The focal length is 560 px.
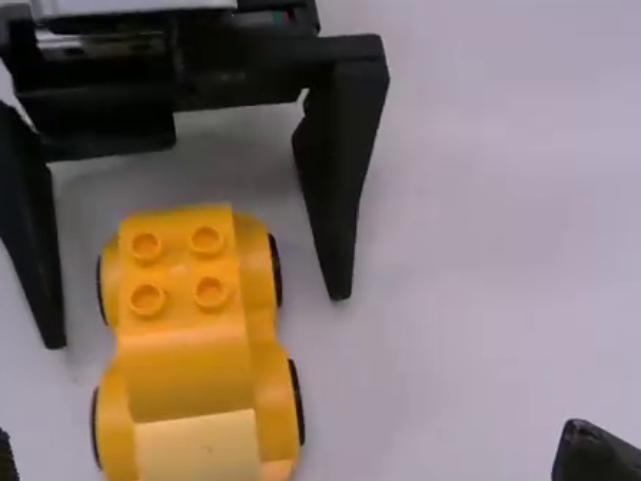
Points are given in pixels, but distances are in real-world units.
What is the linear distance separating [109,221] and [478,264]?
0.151m

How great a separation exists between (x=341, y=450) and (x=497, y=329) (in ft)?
0.243

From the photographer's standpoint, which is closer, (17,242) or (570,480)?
(570,480)

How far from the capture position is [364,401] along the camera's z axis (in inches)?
7.62

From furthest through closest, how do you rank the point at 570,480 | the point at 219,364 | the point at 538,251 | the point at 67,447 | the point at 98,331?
the point at 538,251 → the point at 98,331 → the point at 67,447 → the point at 219,364 → the point at 570,480

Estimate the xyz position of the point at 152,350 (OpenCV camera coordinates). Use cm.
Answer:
(-4.5, 2.9, 14.8)

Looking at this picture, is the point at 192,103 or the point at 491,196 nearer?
the point at 192,103

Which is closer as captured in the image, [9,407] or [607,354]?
[9,407]

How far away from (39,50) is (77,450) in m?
0.129

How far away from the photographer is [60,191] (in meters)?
0.233

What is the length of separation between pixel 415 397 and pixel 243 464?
6.8 centimetres

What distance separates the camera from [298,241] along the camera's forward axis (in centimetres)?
22.8

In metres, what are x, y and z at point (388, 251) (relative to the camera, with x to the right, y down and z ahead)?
(0.027, 0.004, 0.228)

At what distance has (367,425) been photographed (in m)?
0.189

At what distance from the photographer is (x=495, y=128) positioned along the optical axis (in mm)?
271

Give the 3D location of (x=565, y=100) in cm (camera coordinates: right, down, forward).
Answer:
(12.0, -6.8, 28.4)

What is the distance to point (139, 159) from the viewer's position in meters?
0.245

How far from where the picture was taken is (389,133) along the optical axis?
264 millimetres

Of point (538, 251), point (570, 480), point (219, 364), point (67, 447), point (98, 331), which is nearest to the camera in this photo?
point (570, 480)

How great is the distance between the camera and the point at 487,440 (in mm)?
190

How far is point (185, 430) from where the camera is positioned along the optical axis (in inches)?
6.04

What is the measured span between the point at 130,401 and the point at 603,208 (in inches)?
8.14

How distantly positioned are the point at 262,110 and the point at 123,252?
12.9 centimetres
